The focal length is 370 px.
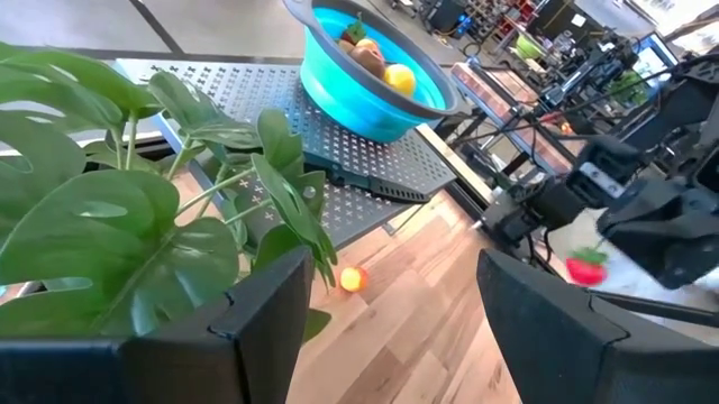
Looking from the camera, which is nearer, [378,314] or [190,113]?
[190,113]

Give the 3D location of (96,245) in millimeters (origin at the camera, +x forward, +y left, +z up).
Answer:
(116, 85, -13)

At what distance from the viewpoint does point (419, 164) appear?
0.454m

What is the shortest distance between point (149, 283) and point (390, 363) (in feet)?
1.110

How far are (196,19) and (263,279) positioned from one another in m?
2.752

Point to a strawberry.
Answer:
(585, 267)

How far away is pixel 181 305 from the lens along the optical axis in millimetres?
125

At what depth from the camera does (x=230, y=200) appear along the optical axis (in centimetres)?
20.8

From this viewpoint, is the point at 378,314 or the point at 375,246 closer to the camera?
the point at 378,314

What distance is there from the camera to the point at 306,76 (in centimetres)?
38.8

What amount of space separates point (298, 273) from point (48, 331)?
0.279 ft

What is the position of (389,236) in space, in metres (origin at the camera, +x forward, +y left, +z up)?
(0.557, -0.042, -0.048)

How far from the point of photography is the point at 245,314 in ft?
0.213

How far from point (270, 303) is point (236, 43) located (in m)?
2.712

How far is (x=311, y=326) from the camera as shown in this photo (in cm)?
20.6

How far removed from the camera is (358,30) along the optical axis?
44.2 centimetres

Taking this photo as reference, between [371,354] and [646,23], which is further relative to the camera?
[646,23]

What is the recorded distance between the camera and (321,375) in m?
0.356
